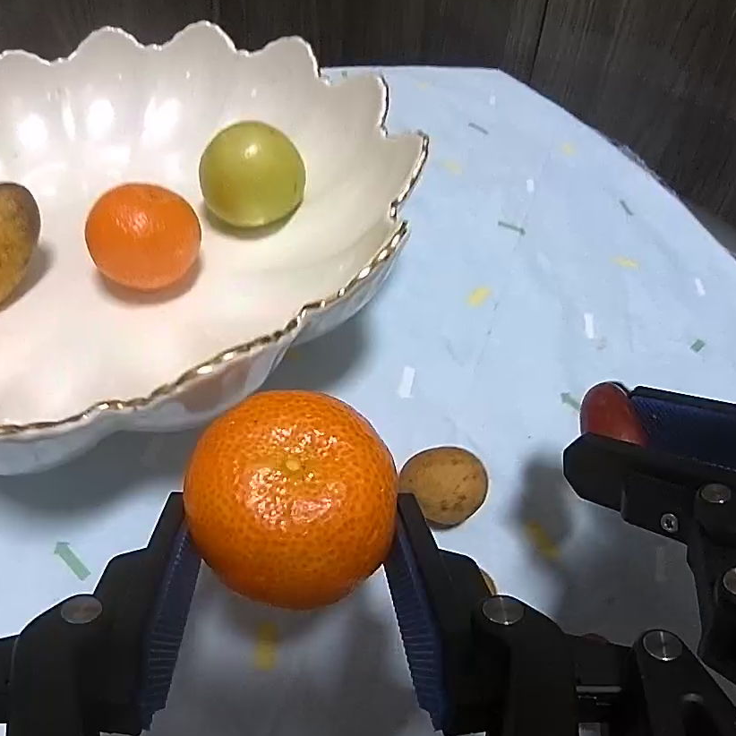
**How broad is the large orange mandarin at column 289, row 487 (cm)? Round it. Format: JSON**
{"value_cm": 4}

